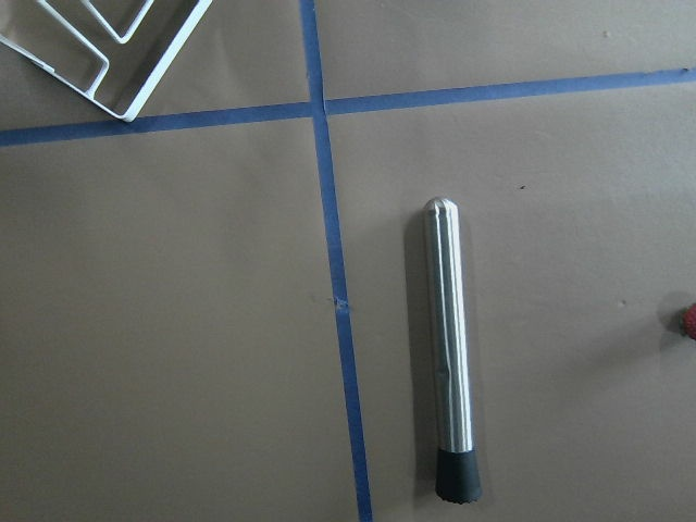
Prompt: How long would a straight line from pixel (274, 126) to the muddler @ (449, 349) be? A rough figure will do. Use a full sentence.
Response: In the real scene, pixel (274, 126) and the muddler @ (449, 349) are separated by 19 cm, point to point.

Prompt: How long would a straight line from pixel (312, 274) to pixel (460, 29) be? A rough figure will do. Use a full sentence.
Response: In the real scene, pixel (312, 274) and pixel (460, 29) are separated by 19 cm, point to point.

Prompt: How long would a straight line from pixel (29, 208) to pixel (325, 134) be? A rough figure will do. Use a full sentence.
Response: In the real scene, pixel (29, 208) and pixel (325, 134) are separated by 20 cm, point to point.

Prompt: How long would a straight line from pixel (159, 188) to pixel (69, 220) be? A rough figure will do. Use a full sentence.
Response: In the real scene, pixel (159, 188) and pixel (69, 220) are separated by 6 cm, point to point.

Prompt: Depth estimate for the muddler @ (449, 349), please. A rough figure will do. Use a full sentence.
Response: The muddler @ (449, 349) is at a depth of 34 cm.

